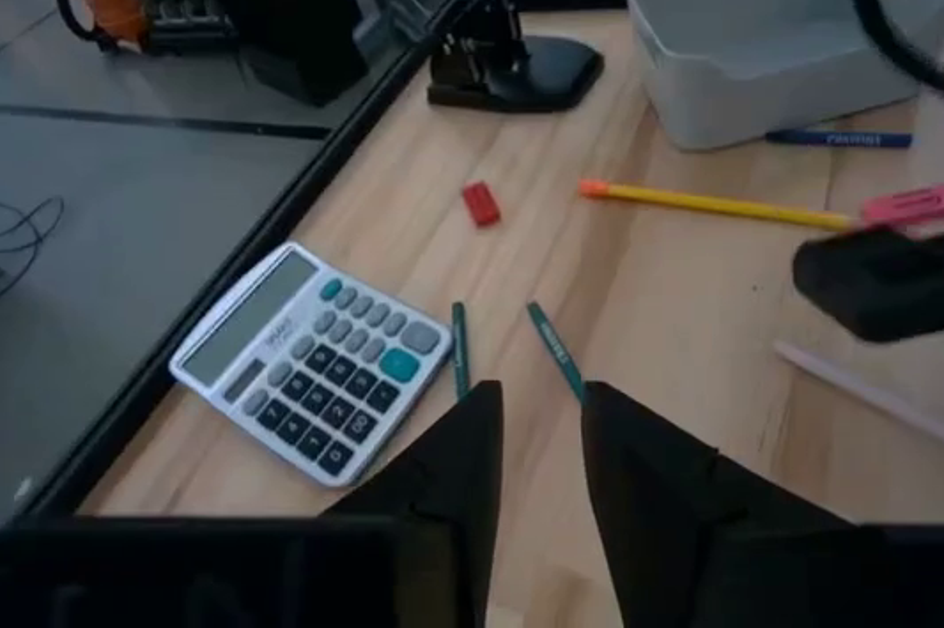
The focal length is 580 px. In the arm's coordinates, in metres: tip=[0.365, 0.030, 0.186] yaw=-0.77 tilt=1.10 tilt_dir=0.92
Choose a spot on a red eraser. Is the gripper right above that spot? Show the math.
Red eraser: pixel (482, 204)
Where the gripper would land: below the picture
Gap right in the picture ≈ -0.061 m
Gap up in the picture ≈ 0.293 m
Picture right, in the arm's axes = (cos(yaw), sin(yaw)) = (cos(-0.77), sin(-0.77)) = (0.718, -0.696)
Picture up, in the arm's axes = (-sin(yaw), cos(yaw)) = (0.696, 0.718)
Move = gap right * picture right + gap up * picture up = -0.061 * (0.718, -0.696) + 0.293 * (0.696, 0.718) = (0.160, 0.253) m
New position = tip + move = (0.365, 0.030) + (0.160, 0.253) = (0.525, 0.283) m
Distance to move = sqrt(0.160^2 + 0.253^2) = 0.299 m
Lined up (within 0.02 m)? 0.299 >= 0.02, so no
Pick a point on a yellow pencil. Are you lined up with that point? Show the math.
Yellow pencil: pixel (709, 204)
Where the gripper would land: below the picture
Gap right in the picture ≈ 0.094 m
Gap up in the picture ≈ 0.251 m
Picture right, in the arm's axes = (cos(yaw), sin(yaw)) = (cos(-0.77), sin(-0.77)) = (0.718, -0.696)
Picture up, in the arm's axes = (-sin(yaw), cos(yaw)) = (0.696, 0.718)
Move = gap right * picture right + gap up * picture up = 0.094 * (0.718, -0.696) + 0.251 * (0.696, 0.718) = (0.242, 0.115) m
New position = tip + move = (0.365, 0.030) + (0.242, 0.115) = (0.607, 0.145) m
Distance to move = sqrt(0.242^2 + 0.115^2) = 0.268 m
Lined up (within 0.02 m)? 0.268 >= 0.02, so no
